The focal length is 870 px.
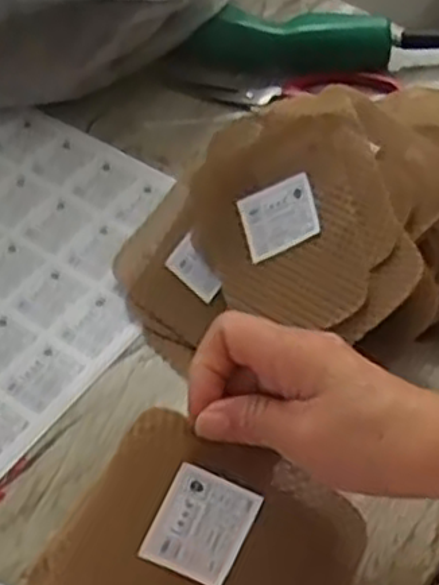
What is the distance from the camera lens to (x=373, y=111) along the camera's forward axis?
1.685 ft

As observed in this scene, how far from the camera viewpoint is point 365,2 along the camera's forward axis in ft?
6.60

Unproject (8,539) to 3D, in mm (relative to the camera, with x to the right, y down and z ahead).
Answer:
(-110, 131, 474)

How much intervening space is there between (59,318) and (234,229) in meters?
0.13

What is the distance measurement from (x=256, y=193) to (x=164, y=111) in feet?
0.63

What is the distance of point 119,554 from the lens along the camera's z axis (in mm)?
386

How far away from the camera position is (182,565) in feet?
1.28

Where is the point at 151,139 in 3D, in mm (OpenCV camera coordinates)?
(-49, -113, 657)

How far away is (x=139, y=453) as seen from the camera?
38.8 cm

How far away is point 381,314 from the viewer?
1.491 feet

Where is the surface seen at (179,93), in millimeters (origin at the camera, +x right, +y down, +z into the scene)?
(-30, -157, 699)

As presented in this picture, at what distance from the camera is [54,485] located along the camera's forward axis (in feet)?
1.60

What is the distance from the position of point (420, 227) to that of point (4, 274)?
280 millimetres

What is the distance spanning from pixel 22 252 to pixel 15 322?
6.1cm

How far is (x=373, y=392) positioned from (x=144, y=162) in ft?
1.14

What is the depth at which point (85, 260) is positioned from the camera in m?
0.59

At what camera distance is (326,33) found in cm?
65.9
